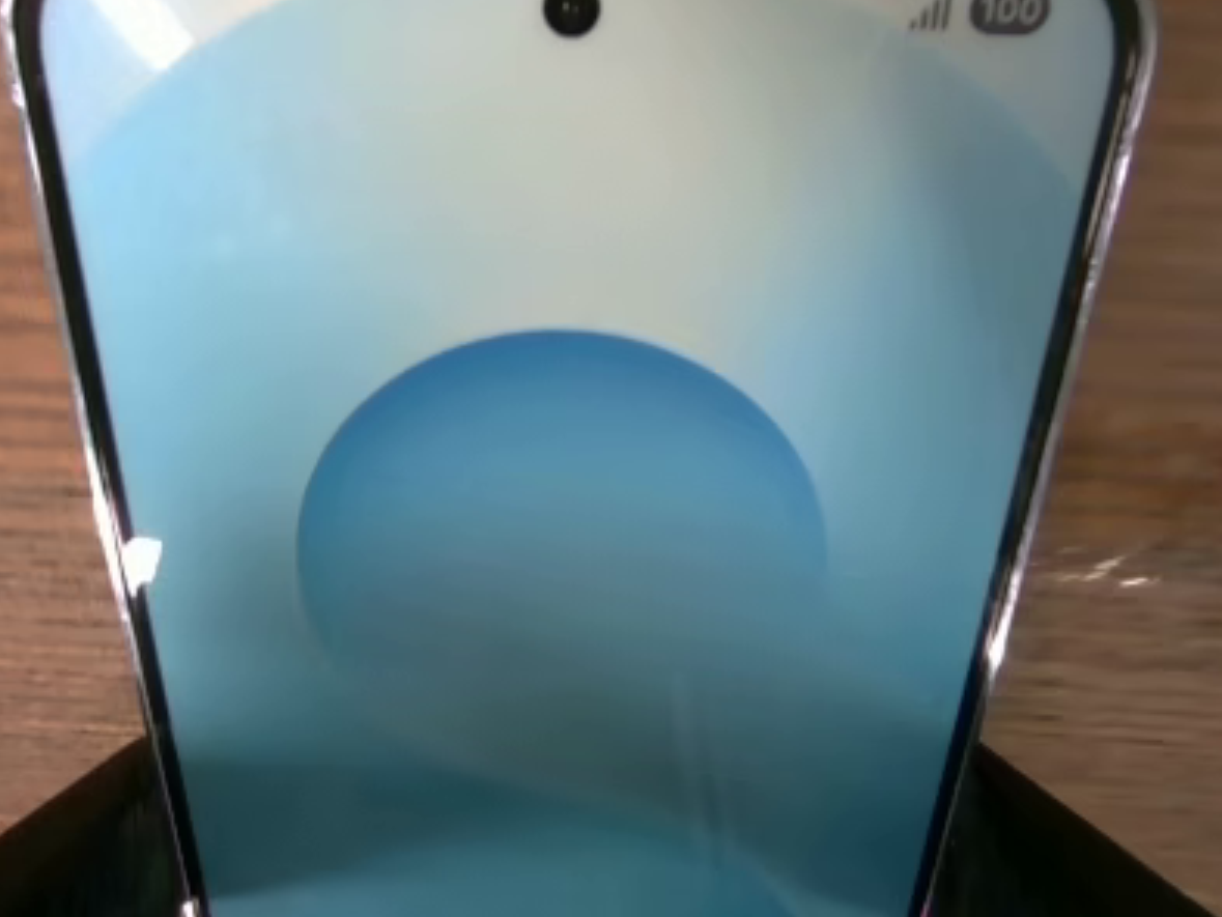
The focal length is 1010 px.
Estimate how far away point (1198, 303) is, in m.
0.085
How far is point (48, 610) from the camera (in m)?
0.104
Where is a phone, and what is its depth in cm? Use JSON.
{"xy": [576, 206], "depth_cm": 6.7}
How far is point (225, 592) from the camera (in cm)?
7.7
